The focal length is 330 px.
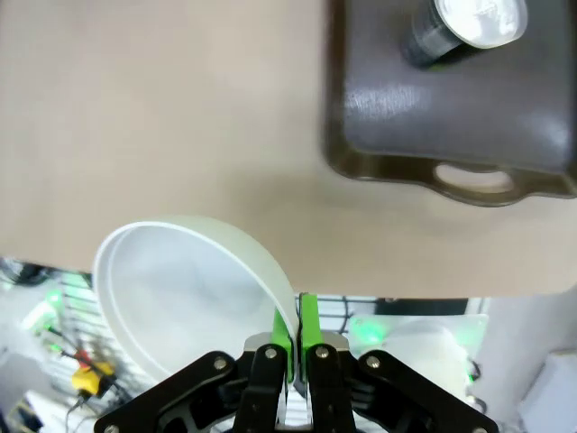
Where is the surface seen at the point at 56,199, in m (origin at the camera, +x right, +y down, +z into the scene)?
(-0.291, -0.029, 0.329)

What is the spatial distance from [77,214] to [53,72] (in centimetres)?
17.4

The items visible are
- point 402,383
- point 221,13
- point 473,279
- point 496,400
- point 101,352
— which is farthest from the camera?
point 496,400

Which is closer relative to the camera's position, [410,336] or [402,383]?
[402,383]

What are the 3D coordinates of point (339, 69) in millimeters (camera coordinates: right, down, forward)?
(39, -129, 251)

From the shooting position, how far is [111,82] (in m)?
0.28

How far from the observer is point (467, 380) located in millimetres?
419

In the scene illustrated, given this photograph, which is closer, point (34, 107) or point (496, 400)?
point (34, 107)

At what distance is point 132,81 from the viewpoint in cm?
27.7

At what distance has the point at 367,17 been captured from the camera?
0.23m

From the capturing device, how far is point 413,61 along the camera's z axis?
0.24 meters

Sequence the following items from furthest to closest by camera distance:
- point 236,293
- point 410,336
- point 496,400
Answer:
point 496,400 → point 410,336 → point 236,293

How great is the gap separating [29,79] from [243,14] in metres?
0.29

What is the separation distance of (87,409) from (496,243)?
0.97 metres

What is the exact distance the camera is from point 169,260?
0.16 metres

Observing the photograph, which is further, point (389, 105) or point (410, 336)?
point (410, 336)

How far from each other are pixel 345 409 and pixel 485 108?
27.9 cm

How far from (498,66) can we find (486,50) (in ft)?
0.06

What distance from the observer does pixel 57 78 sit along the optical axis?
0.918ft

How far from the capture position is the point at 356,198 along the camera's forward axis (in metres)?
0.29

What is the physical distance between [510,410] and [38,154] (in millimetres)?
2475

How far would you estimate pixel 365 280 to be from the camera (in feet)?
1.04

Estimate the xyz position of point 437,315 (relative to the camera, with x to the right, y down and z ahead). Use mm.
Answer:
(230, 145, 472)
